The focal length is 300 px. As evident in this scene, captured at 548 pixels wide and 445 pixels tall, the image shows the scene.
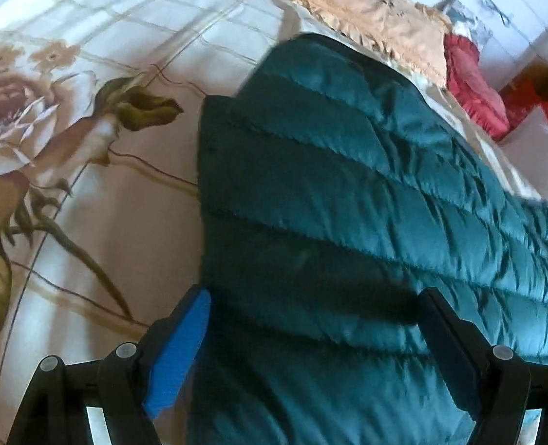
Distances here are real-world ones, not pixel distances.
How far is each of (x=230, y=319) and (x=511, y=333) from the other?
144 mm

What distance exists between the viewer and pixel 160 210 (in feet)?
0.582

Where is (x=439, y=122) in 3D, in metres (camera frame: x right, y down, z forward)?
(0.111, -0.068, 0.173)

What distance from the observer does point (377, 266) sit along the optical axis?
116 millimetres

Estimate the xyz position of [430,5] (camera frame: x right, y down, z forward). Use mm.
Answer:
(565, -835, 806)

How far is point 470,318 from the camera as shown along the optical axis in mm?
113

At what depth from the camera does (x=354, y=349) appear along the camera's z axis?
103 mm

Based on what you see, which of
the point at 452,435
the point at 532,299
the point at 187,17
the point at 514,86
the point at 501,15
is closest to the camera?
the point at 452,435

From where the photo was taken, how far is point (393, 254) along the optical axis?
0.120 metres

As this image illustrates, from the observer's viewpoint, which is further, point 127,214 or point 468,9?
point 468,9

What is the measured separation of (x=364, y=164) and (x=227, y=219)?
0.068 m

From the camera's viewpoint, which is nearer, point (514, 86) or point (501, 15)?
point (501, 15)

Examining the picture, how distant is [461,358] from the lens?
0.066 meters

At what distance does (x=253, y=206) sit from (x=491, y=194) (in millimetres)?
152

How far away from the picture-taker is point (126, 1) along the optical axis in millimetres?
284

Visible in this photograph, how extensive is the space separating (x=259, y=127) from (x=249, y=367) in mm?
105

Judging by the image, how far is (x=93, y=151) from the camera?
172mm

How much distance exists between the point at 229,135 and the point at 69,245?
0.358 feet

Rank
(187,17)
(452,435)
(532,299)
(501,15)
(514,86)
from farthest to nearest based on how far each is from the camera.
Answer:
(514,86) > (501,15) > (187,17) > (532,299) > (452,435)

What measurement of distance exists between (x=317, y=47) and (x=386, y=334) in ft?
0.531

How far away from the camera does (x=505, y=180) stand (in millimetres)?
502

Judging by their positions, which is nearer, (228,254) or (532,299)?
(228,254)

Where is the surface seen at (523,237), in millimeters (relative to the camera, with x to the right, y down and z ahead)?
(176, 12, 160)
